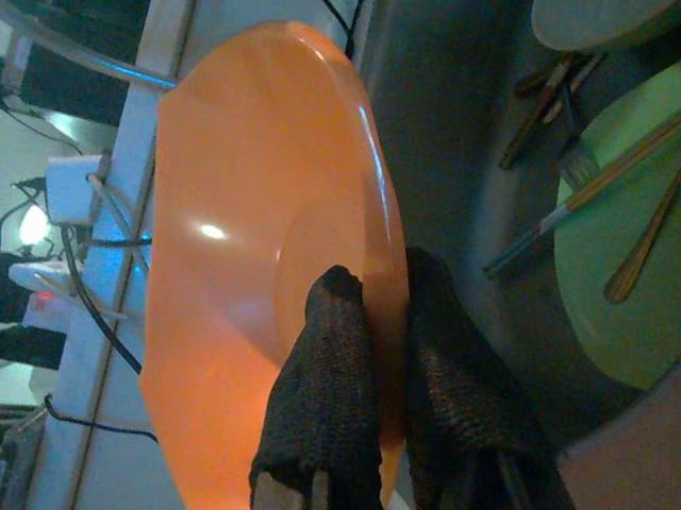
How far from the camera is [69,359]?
0.429 m

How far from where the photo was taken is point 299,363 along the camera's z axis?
67 mm

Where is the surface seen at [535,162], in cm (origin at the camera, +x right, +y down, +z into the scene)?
(19.2, -9.3, 43.3)

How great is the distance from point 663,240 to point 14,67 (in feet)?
2.216

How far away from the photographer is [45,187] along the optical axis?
1.402ft

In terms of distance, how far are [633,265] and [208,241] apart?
11.69 inches

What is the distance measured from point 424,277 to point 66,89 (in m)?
0.595

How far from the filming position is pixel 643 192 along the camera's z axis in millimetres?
317

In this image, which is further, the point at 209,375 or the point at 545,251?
the point at 545,251

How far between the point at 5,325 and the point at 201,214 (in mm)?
407

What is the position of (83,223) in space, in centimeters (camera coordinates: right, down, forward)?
(-26.7, -3.1, 43.8)

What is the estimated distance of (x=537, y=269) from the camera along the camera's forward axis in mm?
394

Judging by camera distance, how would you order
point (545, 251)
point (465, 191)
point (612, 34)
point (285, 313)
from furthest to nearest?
point (465, 191), point (545, 251), point (612, 34), point (285, 313)

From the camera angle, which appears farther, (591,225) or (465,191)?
(465,191)

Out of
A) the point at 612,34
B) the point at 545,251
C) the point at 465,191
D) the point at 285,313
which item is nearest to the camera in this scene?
the point at 285,313

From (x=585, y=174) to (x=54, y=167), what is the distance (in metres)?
0.491

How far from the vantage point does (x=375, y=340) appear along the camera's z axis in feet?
0.253

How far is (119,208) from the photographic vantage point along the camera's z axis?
0.456 m

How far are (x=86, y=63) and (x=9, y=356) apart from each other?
1.081 feet

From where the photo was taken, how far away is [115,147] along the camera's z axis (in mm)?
451

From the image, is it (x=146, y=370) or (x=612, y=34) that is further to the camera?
(x=612, y=34)

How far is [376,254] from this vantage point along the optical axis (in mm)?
79

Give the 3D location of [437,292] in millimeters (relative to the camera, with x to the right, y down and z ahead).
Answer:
(16, 7, 77)
